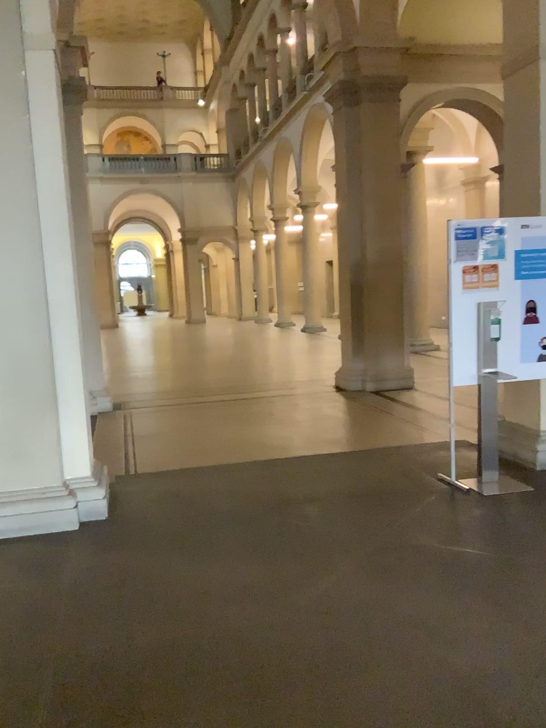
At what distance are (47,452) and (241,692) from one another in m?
2.54

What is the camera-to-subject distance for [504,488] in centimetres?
485

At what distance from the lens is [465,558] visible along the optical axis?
376 cm

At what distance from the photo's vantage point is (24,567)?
3.93 meters

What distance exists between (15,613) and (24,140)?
9.33ft

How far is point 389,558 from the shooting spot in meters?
3.82

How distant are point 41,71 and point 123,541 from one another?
297cm

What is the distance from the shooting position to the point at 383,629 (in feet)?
9.97

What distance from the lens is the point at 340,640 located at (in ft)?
9.76

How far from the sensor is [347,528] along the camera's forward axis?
4.32 meters

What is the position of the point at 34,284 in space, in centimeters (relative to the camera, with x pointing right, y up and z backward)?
(-153, 51, -451)

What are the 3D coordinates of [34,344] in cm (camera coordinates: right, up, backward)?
(-155, 13, -455)

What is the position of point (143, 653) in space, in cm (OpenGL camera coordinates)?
(-55, -122, -293)

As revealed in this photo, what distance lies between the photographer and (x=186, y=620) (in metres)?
3.21

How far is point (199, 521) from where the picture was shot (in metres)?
4.59
